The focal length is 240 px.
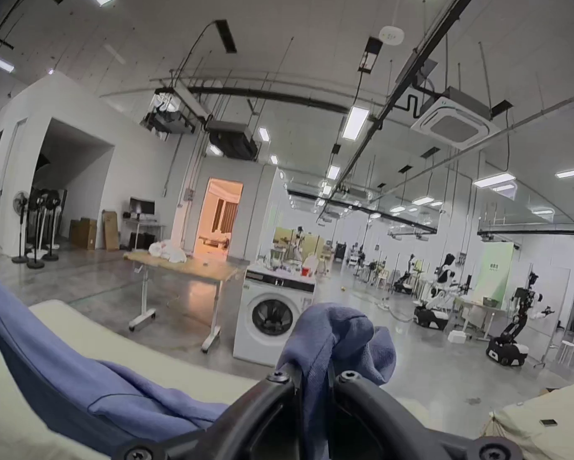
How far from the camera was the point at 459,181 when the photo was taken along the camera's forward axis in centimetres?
571.9

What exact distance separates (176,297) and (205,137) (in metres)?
5.200

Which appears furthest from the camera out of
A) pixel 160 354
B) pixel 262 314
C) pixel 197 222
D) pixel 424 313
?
pixel 197 222

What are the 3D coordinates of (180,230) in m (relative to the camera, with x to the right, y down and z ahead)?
(-3.141, -0.063, 6.606)

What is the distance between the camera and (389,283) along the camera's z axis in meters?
7.419

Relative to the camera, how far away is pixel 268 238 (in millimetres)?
7574

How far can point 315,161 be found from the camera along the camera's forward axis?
9441 mm

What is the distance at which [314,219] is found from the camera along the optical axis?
825.1cm

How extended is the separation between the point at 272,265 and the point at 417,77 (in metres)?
3.264

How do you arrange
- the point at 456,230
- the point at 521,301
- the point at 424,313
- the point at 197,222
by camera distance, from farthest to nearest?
1. the point at 197,222
2. the point at 456,230
3. the point at 424,313
4. the point at 521,301

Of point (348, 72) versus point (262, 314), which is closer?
point (262, 314)

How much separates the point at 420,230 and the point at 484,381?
6.551 m

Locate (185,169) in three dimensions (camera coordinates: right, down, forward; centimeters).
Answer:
(-288.3, -172.0, 625.3)

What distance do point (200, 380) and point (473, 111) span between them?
379.7 cm

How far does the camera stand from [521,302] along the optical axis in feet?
7.455

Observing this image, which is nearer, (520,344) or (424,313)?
(520,344)

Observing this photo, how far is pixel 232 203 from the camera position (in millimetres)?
7304

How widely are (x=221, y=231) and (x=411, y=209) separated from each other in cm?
658.3

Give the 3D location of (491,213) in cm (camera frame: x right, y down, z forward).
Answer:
(862.4, -101.9, 755.9)

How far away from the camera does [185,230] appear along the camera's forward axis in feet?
22.671

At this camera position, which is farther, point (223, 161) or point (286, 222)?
point (286, 222)

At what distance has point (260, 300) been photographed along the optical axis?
74.38 inches

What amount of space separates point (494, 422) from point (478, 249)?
21.652 ft
